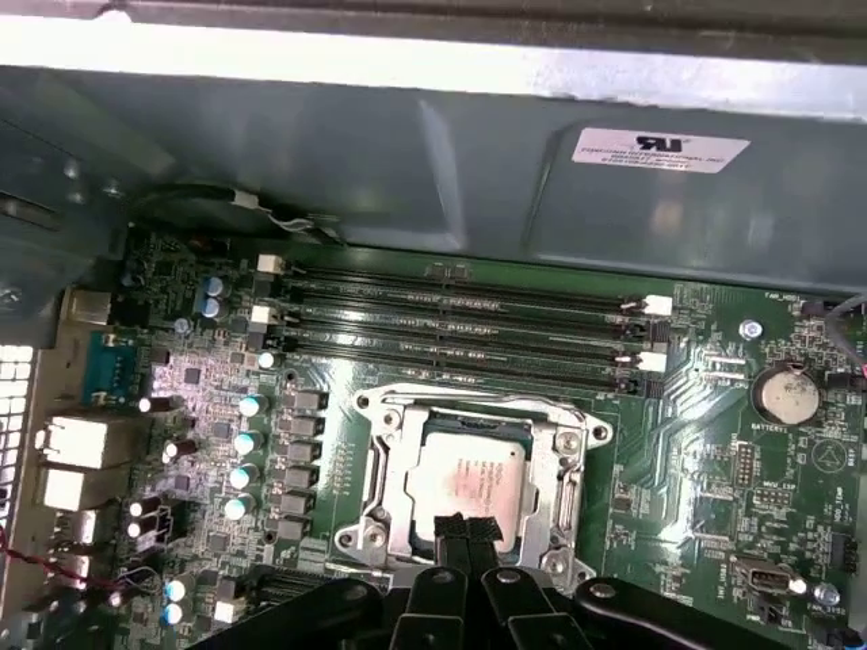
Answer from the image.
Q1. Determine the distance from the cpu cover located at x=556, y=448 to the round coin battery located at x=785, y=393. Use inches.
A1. Straight line: 3.4 in.

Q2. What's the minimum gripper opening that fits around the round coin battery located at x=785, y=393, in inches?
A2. I'd say 0.9 in.

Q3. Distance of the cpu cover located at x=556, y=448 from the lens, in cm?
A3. The depth is 20.4 cm.

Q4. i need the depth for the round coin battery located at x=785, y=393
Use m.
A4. Looks like 0.197 m.

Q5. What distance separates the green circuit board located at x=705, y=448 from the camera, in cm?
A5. Its depth is about 20.4 cm.

